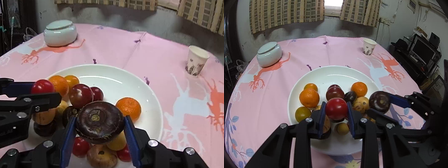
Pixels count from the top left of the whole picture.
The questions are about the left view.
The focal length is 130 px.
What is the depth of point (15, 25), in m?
1.195
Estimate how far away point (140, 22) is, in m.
0.901
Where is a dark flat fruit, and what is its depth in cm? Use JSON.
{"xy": [100, 121], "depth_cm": 10.8}
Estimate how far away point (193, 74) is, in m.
0.323
